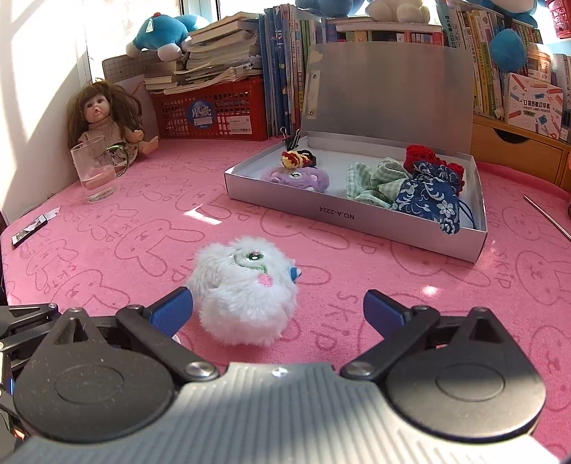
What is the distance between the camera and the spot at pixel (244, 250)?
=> Approx. 19.1 centimeters.
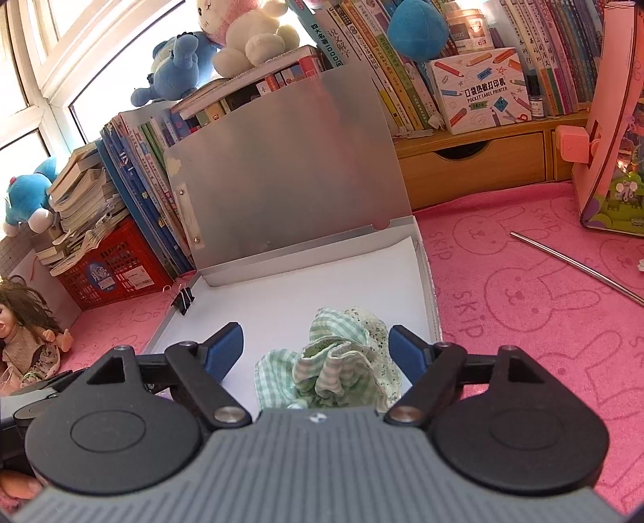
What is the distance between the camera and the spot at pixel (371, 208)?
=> Approx. 33.4 centimeters.
